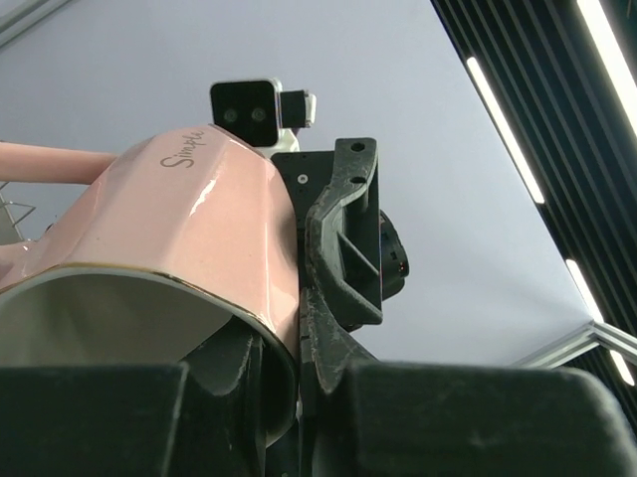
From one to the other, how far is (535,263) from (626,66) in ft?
5.50

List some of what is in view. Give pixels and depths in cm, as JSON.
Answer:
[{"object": "pink mug", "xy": [164, 219], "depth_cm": 10.4}]

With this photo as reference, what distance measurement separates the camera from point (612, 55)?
199.7 cm

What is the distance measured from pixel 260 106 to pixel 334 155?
7.0cm

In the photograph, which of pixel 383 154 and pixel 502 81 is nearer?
pixel 383 154

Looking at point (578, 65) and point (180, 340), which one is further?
point (578, 65)

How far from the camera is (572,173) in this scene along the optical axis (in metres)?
2.68

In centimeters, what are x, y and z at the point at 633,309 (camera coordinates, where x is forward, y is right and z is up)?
(292.3, 204.1, -46.4)

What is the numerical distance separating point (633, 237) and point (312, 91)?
8.326 ft

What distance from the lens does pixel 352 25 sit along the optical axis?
0.76m

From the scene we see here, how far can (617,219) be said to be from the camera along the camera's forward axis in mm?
2577

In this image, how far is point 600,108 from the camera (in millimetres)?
2243

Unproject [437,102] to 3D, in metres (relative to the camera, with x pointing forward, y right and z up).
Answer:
(0.788, 0.211, 0.244)

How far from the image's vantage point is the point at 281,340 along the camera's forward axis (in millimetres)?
100

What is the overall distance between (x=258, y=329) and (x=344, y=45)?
75.7cm

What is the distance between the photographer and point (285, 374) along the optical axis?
10.5 centimetres

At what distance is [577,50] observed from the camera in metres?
2.18

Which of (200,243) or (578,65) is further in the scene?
(578,65)
